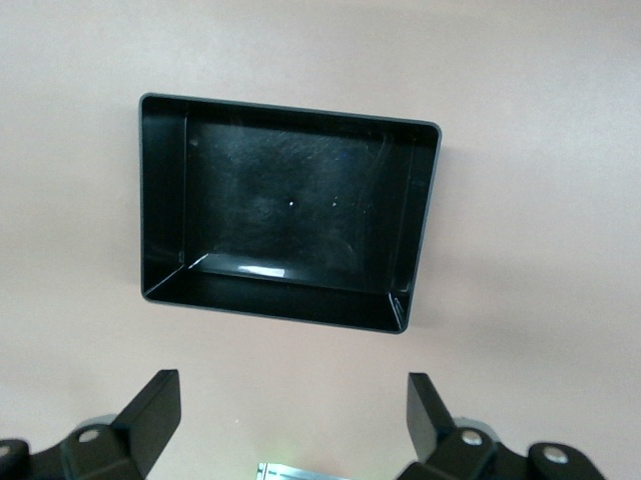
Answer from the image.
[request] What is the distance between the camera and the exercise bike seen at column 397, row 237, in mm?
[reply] I don't see any exercise bike in this image.
[request] Locate the bare box with one point.
[reply] column 287, row 213
[request] I need the depth offset of the point at column 565, row 34 relative to the point at column 77, row 457, please. Give it in mm.
[reply] 357 mm
[request] Check if the point at column 297, row 125 is closer to camera than the point at column 583, row 446.
[reply] Yes
